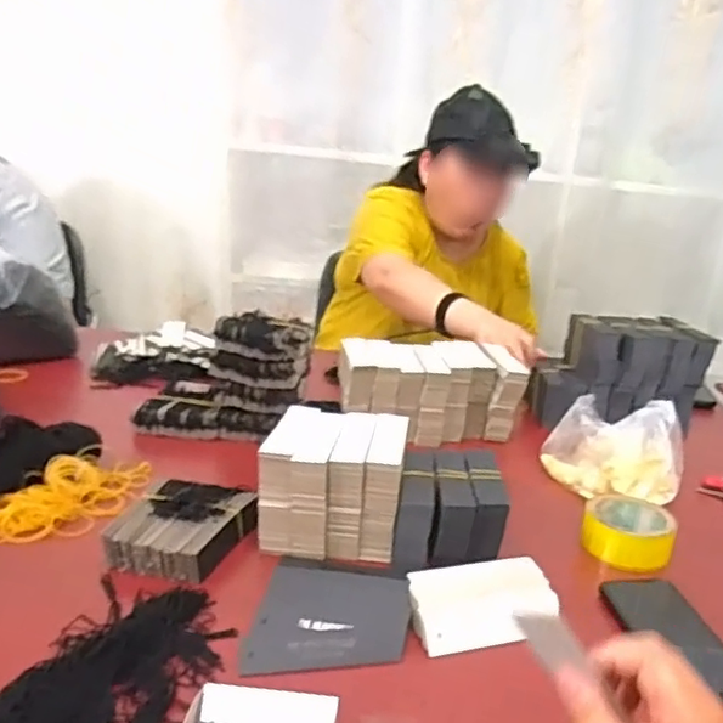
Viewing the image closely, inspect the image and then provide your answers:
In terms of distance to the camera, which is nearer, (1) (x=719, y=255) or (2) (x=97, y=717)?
(2) (x=97, y=717)

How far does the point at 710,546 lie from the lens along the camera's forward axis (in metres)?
0.864

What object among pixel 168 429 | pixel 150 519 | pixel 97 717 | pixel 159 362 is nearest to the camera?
pixel 97 717

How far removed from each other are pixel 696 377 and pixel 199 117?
4.589ft

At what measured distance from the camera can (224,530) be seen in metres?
0.700

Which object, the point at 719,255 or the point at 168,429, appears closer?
the point at 168,429

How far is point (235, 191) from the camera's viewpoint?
196.6cm

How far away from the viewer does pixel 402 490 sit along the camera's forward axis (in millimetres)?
700

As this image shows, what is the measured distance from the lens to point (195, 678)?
0.541 meters

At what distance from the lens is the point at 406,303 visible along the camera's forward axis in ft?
4.591

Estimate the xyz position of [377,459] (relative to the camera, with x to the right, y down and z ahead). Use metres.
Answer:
(0.017, 0.097, 0.690)

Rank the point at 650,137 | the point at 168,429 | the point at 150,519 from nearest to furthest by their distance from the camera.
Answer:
the point at 150,519, the point at 168,429, the point at 650,137

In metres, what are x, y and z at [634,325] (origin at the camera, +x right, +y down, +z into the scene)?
(0.422, -0.051, 1.107)

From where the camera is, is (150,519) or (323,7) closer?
(150,519)

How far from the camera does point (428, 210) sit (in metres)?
1.517

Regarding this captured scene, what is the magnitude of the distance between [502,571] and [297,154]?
148.6 cm

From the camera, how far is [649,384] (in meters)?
1.049

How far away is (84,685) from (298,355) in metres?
0.515

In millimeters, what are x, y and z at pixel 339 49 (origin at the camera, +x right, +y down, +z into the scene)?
(-38, -727, 1927)

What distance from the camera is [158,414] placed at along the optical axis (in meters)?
0.973

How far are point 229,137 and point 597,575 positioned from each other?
1564 millimetres

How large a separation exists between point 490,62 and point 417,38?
20.7 cm

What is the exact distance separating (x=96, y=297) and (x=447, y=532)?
159.1cm
